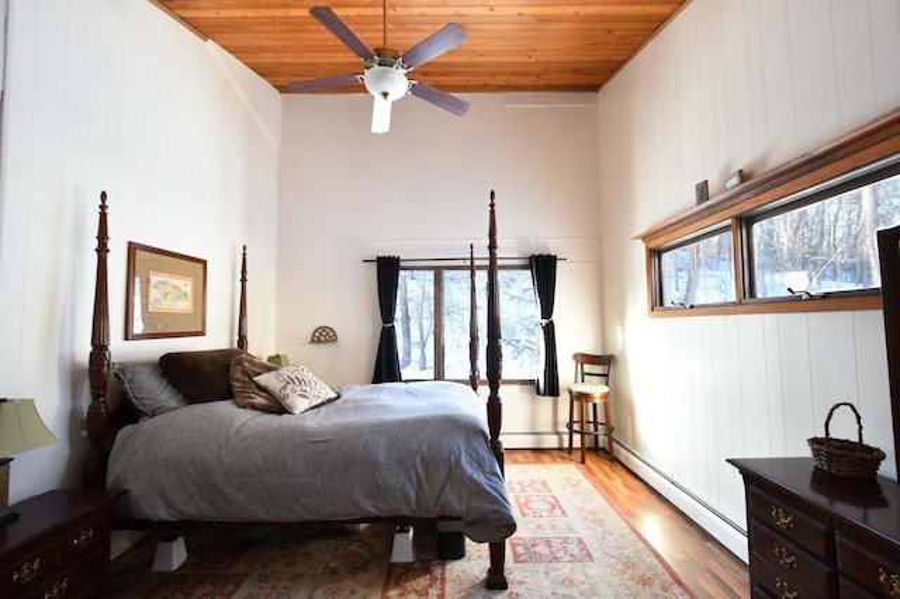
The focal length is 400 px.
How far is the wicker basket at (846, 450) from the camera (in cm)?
141.4
